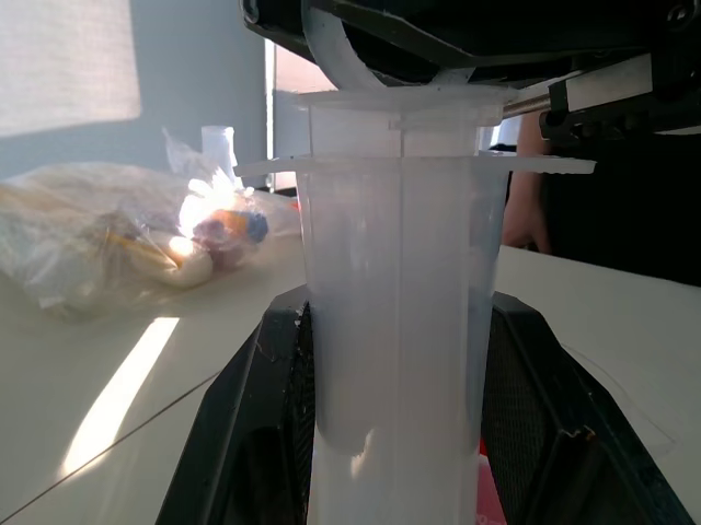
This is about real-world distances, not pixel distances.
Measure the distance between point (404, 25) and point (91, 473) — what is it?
28.5 centimetres

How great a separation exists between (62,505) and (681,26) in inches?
12.21

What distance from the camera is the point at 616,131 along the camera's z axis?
0.098 metres

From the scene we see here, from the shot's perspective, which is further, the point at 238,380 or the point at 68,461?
the point at 68,461

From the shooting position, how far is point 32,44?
2.242 feet

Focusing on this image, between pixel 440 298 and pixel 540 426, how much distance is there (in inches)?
1.00

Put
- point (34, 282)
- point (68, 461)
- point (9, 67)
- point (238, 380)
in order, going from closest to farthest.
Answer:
point (238, 380) → point (68, 461) → point (34, 282) → point (9, 67)

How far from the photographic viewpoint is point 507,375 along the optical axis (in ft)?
0.237

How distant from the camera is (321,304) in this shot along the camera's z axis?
82mm

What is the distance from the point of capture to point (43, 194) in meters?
0.480

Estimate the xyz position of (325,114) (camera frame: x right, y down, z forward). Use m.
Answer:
(-0.004, -0.027, 0.076)

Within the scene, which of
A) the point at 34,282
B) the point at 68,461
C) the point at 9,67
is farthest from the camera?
the point at 9,67

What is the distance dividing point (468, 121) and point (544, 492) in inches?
2.38

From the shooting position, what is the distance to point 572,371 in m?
0.066

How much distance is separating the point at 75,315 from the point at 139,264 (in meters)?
0.077

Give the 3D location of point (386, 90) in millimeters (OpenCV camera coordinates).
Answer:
(6, -30, 74)

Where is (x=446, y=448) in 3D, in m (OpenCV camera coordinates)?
(0.019, 0.036, 0.084)

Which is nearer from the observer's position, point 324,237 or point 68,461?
point 324,237

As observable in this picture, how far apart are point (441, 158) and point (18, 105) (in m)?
0.875

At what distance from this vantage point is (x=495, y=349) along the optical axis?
0.079m

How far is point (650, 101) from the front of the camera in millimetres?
88

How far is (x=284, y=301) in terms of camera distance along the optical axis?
0.283 ft

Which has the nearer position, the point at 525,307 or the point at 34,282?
the point at 525,307
